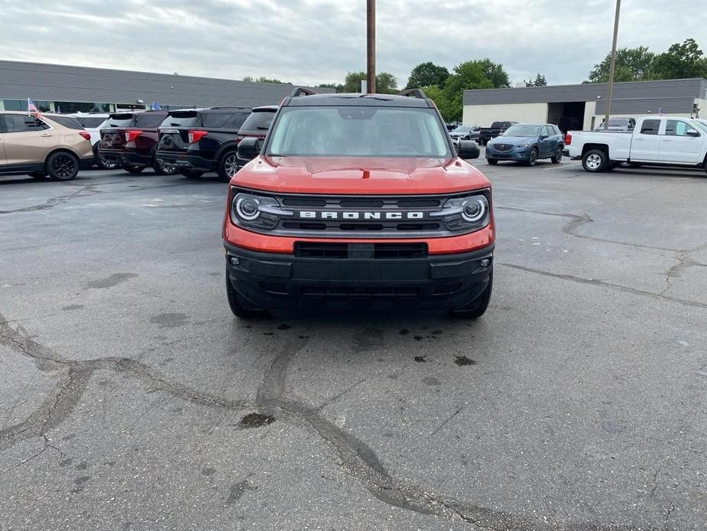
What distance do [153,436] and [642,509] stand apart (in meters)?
2.39

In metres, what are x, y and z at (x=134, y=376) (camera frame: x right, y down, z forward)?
(-1.44, 0.73, 3.53)

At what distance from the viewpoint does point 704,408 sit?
3.18 metres

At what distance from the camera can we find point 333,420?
304 centimetres

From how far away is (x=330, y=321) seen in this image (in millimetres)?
4484

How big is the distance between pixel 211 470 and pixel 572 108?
6569 centimetres

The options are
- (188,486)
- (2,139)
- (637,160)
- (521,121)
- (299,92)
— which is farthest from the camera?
(521,121)

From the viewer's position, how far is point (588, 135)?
18719 millimetres

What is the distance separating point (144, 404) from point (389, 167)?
7.67 ft

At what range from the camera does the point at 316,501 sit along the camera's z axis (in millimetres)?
2389

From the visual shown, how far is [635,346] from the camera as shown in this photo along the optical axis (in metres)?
4.09

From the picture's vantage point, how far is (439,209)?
3.62 metres

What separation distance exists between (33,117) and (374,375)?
45.7 feet

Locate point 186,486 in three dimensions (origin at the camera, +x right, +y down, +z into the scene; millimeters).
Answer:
(-769, 1018, 2480)

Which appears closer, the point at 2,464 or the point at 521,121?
the point at 2,464

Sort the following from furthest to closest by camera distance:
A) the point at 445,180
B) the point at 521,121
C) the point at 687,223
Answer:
1. the point at 521,121
2. the point at 687,223
3. the point at 445,180

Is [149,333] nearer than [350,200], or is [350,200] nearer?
[350,200]

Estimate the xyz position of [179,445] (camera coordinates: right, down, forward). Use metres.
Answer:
(-0.90, 0.93, 2.78)

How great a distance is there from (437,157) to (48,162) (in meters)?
13.1

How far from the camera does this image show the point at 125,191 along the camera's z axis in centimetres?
1277

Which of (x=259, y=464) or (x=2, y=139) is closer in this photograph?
(x=259, y=464)

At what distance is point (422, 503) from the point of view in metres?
2.38

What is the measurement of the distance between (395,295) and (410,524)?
160cm
